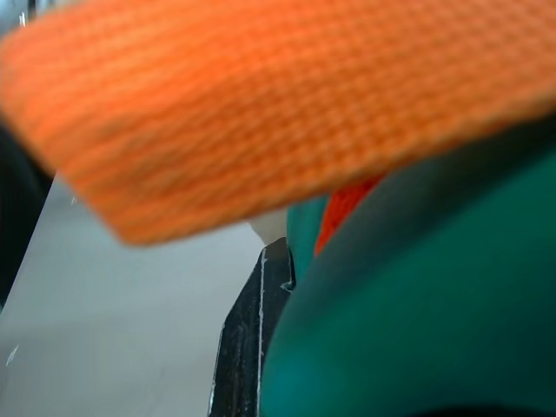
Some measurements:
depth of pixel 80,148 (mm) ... 52
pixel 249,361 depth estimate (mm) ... 62
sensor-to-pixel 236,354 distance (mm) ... 64
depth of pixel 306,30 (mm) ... 48
